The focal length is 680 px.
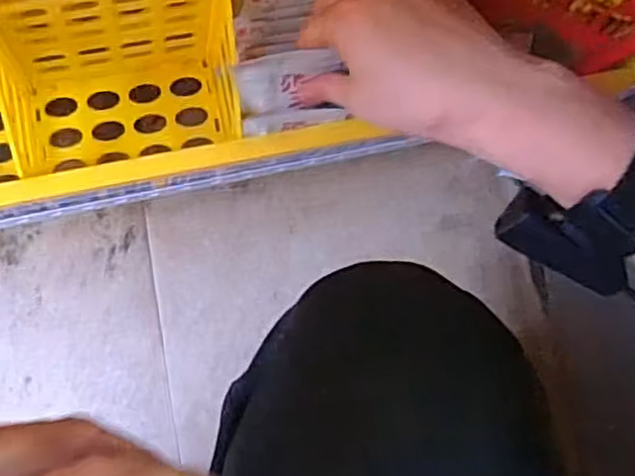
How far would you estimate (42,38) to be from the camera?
458mm

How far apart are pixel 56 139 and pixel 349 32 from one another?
26.7 centimetres

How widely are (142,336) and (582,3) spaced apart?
0.501 m

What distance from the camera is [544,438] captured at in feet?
1.302

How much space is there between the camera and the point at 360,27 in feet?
1.178

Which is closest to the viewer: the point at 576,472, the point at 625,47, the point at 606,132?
the point at 606,132

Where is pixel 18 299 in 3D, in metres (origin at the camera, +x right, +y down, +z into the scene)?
(-0.312, 0.064, 0.675)

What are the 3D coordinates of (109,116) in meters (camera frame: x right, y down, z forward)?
(-0.167, -0.097, 0.517)

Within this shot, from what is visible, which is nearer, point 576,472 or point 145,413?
point 145,413

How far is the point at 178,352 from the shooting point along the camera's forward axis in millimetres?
714

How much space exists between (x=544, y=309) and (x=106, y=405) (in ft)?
1.588

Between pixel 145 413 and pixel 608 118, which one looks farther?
pixel 145 413

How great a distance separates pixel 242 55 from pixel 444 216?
405 millimetres

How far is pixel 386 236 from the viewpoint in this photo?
2.532 feet

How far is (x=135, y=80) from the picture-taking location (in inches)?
20.46

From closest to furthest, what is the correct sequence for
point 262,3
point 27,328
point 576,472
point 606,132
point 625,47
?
point 606,132 → point 262,3 → point 625,47 → point 27,328 → point 576,472

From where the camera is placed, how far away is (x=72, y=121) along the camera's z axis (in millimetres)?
508

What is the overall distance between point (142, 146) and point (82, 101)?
61 millimetres

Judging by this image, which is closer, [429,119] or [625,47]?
[429,119]

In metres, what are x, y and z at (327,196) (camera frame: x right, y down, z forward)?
(0.009, -0.047, 0.748)

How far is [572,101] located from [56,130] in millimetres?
363

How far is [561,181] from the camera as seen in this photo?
36.1 centimetres

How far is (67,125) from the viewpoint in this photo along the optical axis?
0.507m
